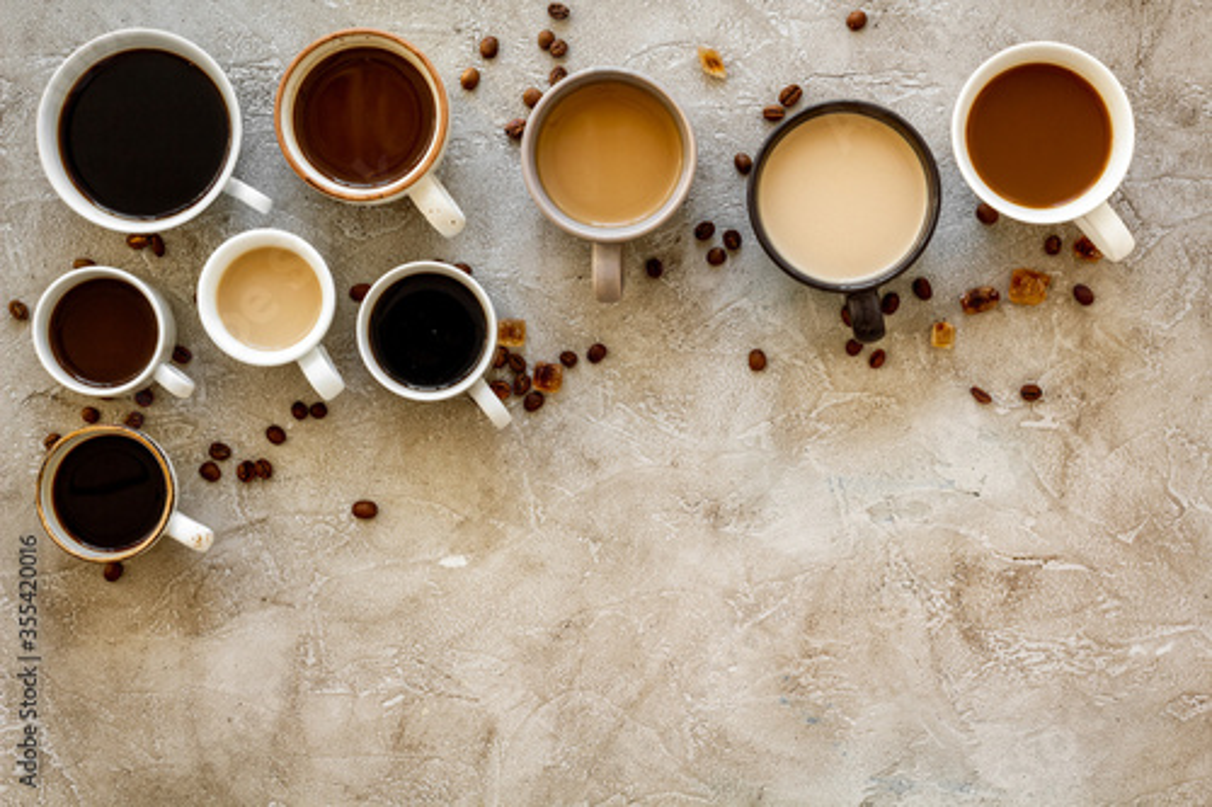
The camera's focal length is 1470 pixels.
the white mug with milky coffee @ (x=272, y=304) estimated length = 97 mm
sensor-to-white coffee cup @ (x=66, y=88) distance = 733 mm
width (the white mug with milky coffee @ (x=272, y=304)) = 68 mm
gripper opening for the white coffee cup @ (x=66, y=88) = 100 mm
